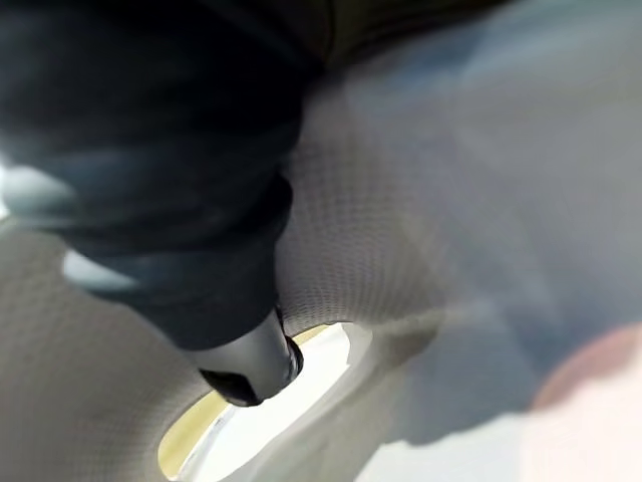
Operator: What is the distance between the camera and point (482,437)?
Robot: 0.065 metres
Operator: how far away is point (505,338) from the camera in this shot
Robot: 0.074 metres
Operator: what is distance of point (267,305) to the camera
Robot: 0.063 metres
Operator: Tell me if point (562,306) is farther away than point (242,171). Answer yes or no.
Robot: yes
Operator: distance from camera to point (577,276)?
Robot: 0.063 metres
